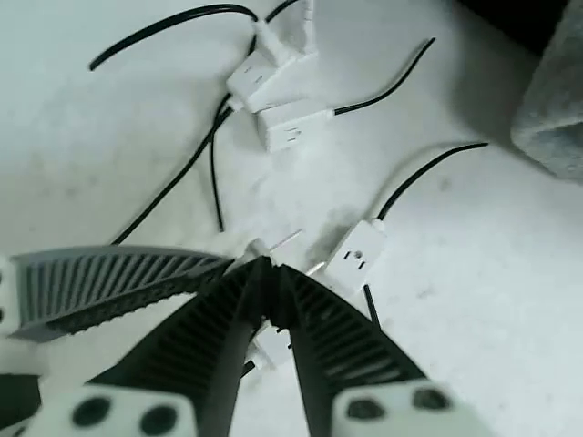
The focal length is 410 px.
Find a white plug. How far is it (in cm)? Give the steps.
Position in the image: (296, 123)
Opposite edges: (259, 133), (333, 114)
Span in the image = √((333 - 259)² + (133 - 114)²) = 76 px
Physical span ≈ 6.0 cm
Distance from the camera = focal length × physical span / span in the image = 410 × 6.0 / 76 = 32.4 cm
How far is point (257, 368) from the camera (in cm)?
28.5
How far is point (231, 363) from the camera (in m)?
0.101
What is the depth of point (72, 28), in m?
0.344
